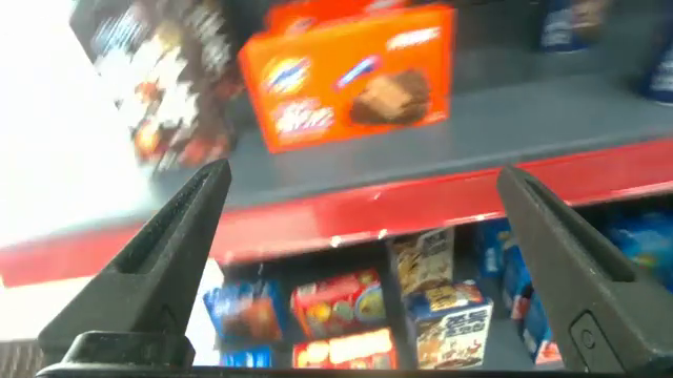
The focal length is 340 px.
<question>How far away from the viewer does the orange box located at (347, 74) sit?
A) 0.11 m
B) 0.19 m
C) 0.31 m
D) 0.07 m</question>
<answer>C</answer>
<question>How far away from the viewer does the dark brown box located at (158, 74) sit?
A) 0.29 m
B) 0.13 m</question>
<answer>A</answer>
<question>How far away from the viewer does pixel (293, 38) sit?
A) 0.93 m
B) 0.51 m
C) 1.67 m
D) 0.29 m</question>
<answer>D</answer>
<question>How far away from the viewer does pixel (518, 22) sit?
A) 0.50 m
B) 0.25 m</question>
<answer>A</answer>
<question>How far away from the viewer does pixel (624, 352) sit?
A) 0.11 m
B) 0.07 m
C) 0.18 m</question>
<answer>B</answer>
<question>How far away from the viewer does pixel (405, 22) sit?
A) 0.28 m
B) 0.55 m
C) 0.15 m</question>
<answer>A</answer>
